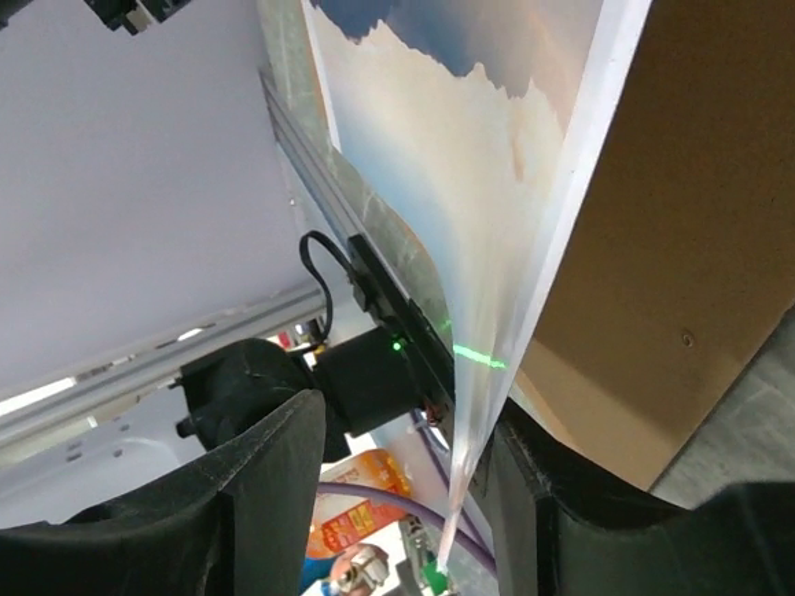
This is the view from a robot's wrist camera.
Input: What is the depth value of the brown backing board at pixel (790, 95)? In m, please. Return JSON.
Output: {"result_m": 0.102}
Input: The brown backing board — left of the gripper or not? Return JSON.
Output: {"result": false}
